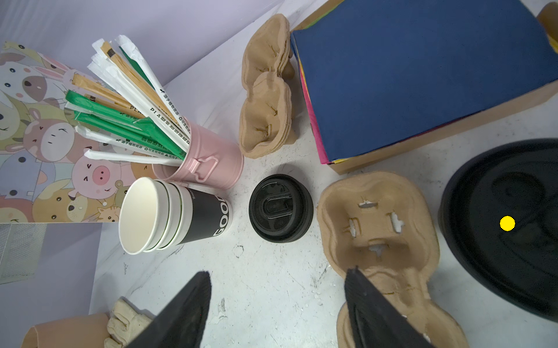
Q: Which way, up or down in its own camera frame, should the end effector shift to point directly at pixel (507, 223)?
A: Up.
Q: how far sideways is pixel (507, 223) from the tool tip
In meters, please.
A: Right by 0.122 m.
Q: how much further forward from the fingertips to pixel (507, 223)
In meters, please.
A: Approximately 0.019 m.
